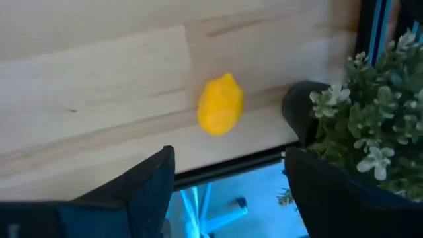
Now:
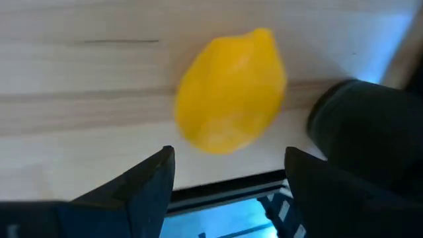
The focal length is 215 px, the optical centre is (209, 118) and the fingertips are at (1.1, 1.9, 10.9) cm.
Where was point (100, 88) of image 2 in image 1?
[163, 112]
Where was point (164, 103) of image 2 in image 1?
[192, 115]
